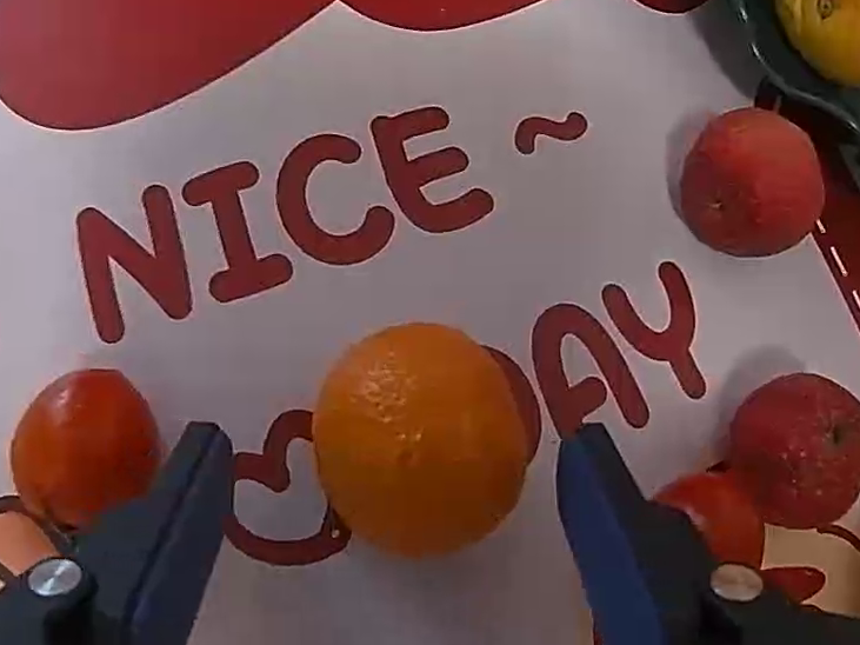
Input: Wiping the photo from its right edge toward its left edge, which gets reached sooner, the tangerine near 84,449 or the orange near 424,437?
Output: the orange
Input: Does nudging the tangerine near 84,449 toward the left edge of the picture mean closing in on the orange near 424,437 sideways?
Output: no
